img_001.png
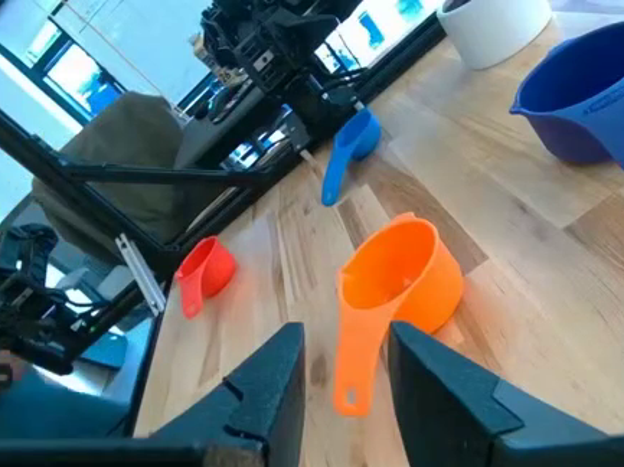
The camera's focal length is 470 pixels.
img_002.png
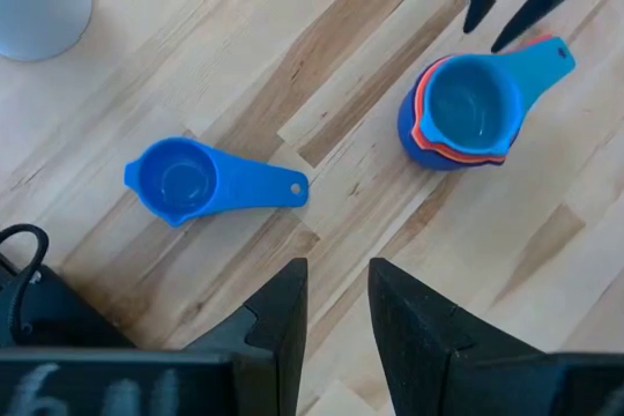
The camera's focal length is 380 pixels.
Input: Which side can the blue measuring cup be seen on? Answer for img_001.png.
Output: Right.
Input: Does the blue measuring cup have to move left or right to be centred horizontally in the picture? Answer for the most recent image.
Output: Left.
